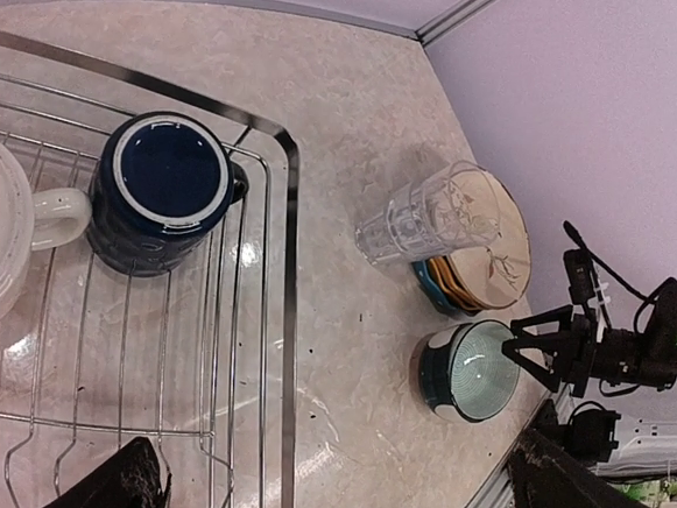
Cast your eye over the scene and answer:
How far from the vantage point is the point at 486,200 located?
0.381 metres

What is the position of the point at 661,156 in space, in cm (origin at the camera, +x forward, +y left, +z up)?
(52.0, -53.2, 16.0)

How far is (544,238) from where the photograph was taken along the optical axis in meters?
0.712

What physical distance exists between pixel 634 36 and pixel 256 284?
69.8 cm

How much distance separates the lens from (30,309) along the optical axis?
0.231 metres

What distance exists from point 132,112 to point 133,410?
24.9 cm

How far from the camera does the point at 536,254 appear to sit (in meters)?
0.731

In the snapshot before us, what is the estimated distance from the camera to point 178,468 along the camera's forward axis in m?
0.268

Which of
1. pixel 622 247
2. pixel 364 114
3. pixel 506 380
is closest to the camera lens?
pixel 506 380

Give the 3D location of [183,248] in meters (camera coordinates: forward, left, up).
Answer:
(0.228, 0.090, 0.003)

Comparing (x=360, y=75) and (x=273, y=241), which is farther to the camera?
(x=360, y=75)

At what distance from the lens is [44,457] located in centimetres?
20.8

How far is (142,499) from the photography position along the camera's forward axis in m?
0.081

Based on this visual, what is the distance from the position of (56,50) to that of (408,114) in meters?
0.479

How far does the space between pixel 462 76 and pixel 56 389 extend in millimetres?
817

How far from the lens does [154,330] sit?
29.0 centimetres

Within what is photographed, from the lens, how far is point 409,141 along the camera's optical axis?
0.575 metres

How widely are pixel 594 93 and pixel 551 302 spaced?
40.2 cm

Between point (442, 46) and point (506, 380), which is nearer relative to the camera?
point (506, 380)

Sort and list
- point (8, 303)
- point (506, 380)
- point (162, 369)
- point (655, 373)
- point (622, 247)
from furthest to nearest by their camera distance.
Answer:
point (622, 247) > point (506, 380) > point (655, 373) > point (162, 369) > point (8, 303)

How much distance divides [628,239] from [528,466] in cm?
68.9

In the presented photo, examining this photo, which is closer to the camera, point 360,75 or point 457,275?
point 457,275

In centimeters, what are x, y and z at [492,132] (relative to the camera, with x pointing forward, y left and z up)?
(73.7, -29.8, 23.5)
